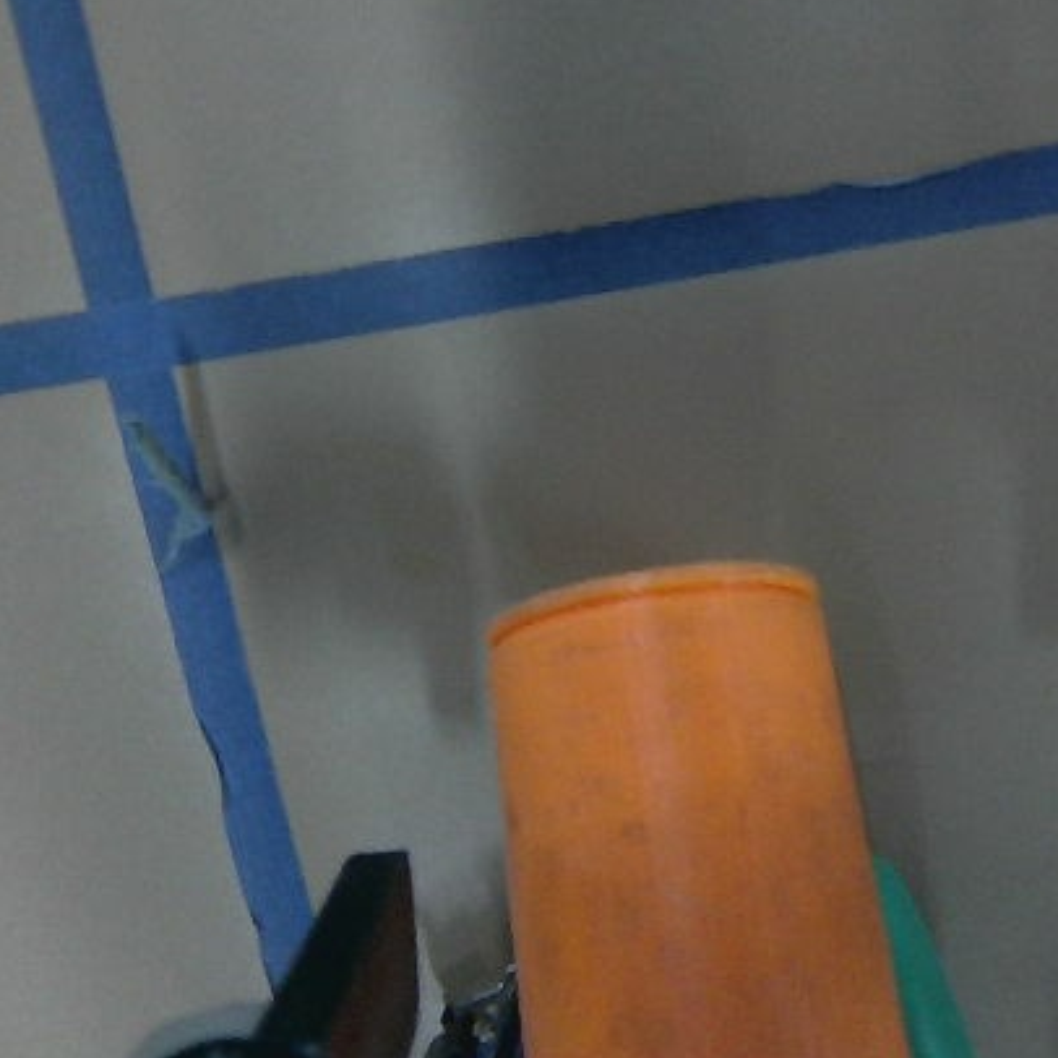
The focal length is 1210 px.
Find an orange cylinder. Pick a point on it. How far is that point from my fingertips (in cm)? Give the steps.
Where the fingertips would meet: at (765, 876), depth ~ 16.0 cm
Orange cylinder: at (691, 866), depth ~ 13.4 cm
Forward = object depth - fingertip depth = 13.4 - 16.0 = -2.6 cm
Right of the fingertips ~ -1.0 cm
Down from the fingertips ~ -1.0 cm
Straight-line distance = sqrt(forward**2 + right**2 + down**2) = sqrt((-2.6)**2 + (-1.0)**2 + (-1.0)**2) = 3.0 cm
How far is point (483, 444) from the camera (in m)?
0.182
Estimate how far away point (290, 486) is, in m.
0.182
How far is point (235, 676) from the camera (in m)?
0.188
